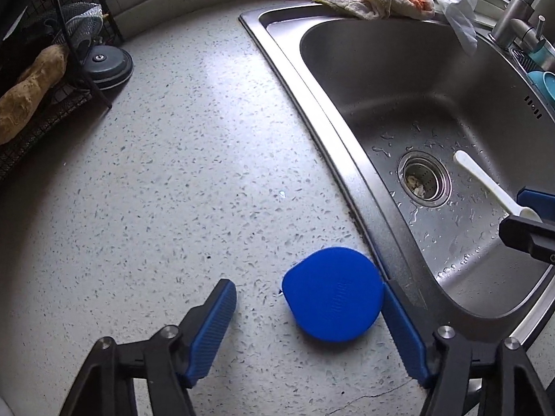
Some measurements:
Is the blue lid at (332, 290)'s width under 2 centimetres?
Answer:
No
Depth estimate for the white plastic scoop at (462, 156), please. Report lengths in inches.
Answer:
4.5 inches
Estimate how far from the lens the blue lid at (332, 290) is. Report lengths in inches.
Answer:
4.0 inches
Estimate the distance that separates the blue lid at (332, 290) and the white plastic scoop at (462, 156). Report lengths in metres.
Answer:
0.101 metres
